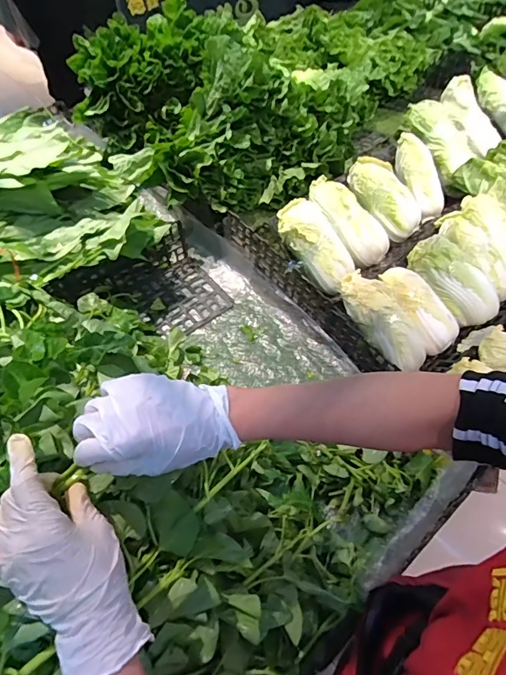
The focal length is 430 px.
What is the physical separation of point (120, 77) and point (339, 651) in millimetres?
1192

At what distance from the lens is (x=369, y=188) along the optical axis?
893 mm

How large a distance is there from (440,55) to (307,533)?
1.413m

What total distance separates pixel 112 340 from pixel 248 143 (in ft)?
2.009

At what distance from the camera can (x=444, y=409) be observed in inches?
13.78

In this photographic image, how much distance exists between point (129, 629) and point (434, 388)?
29.7 centimetres

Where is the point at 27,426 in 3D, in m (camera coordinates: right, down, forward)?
(-0.224, 0.089, 0.432)

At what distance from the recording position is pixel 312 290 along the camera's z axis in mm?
847

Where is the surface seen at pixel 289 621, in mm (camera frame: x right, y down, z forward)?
(39, 299, 445)

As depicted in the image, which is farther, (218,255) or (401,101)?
(401,101)

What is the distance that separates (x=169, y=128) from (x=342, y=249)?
570 mm

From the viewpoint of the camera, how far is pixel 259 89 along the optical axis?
927mm

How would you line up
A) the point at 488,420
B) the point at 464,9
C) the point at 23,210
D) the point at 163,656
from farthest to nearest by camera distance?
the point at 464,9 → the point at 23,210 → the point at 163,656 → the point at 488,420

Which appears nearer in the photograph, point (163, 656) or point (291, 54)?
point (163, 656)

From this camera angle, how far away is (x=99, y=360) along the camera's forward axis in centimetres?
51.0

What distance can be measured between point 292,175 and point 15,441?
0.807 meters

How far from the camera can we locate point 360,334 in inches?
29.83

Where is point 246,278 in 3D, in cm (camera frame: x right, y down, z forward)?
(-1.3, -13.0, 95.7)

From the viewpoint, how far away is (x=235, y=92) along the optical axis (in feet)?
3.041

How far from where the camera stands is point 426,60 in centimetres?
131.3

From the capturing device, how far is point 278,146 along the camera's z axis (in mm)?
996

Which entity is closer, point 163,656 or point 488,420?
point 488,420

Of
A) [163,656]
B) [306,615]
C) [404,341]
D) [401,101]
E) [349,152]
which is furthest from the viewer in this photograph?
[401,101]
